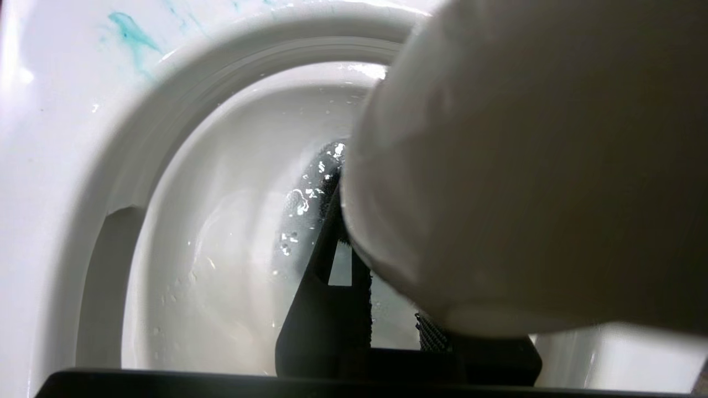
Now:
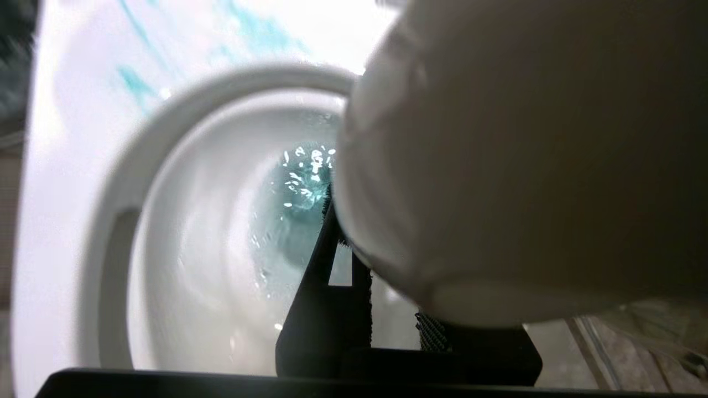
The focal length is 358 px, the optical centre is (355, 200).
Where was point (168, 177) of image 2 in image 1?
[180, 168]
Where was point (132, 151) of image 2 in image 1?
[128, 128]
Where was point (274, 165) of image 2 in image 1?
[309, 160]
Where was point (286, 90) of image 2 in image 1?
[334, 58]
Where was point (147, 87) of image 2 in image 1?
[148, 40]
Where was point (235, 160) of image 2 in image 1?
[263, 151]
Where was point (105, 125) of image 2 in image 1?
[92, 91]
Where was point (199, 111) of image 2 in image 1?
[220, 82]
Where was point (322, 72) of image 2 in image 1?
[390, 25]
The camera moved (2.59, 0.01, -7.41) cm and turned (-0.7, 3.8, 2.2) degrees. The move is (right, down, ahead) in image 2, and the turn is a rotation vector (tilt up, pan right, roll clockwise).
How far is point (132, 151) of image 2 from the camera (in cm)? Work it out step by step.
In image 1: (128, 128)
Lens distortion: small
With the camera's turn undone = (128, 128) rotated by (0.7, -3.8, -2.2) degrees = (90, 130)
Disparity in x = 90 - 132 = -42 px
Pixels from centre = 90 - 355 = -265 px
Depth = (focal length * move right - pixels from centre * move ahead) / disparity = (358 * 2.59 - (-265) * (-7.41)) / (-42) = (927.22 - 1963.65) / (-42) = -1036.43 / (-42) = 24.7 cm
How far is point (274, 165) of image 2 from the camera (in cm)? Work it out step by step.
In image 1: (309, 160)
Lens distortion: small
With the camera's turn undone = (309, 160) rotated by (0.7, -3.8, -2.2) degrees = (283, 157)
Disparity in x = 283 - 274 = 9 px, too small to triangulate
Depth by eye ≈ 40.4 cm
